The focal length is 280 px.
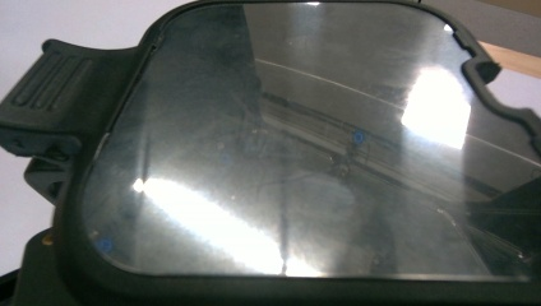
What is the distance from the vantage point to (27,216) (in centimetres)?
13.6

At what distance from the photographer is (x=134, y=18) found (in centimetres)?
25.1

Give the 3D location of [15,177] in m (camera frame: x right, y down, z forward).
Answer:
(-0.137, 0.014, 0.148)

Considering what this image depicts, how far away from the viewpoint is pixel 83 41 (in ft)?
0.744

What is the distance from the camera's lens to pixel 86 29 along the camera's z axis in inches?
9.34

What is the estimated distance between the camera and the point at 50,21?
0.244 meters

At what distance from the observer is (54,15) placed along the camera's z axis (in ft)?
0.820

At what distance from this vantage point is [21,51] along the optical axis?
21.6 cm

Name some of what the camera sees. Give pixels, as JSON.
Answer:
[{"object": "lid", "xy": [300, 139]}]

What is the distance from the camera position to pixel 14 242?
0.417ft
